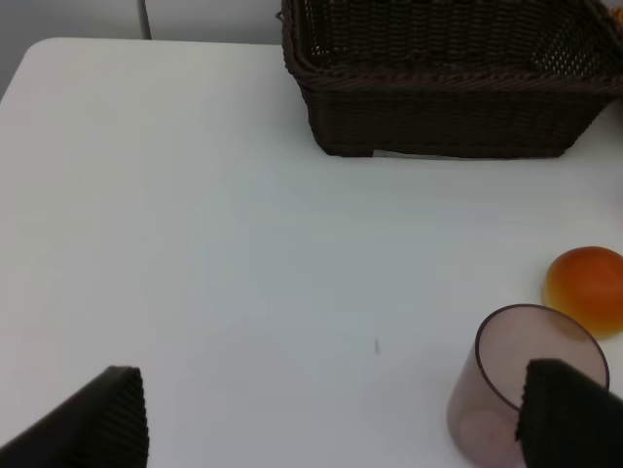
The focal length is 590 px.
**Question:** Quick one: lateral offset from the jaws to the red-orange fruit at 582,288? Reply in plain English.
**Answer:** Taken left-right from the claw, the red-orange fruit at 582,288 is located 0.179 m to the right.

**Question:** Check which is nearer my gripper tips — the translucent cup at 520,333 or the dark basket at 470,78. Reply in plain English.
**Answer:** Out of the translucent cup at 520,333 and the dark basket at 470,78, the TCP is closer to the translucent cup.

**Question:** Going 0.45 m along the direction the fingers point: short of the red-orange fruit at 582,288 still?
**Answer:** no

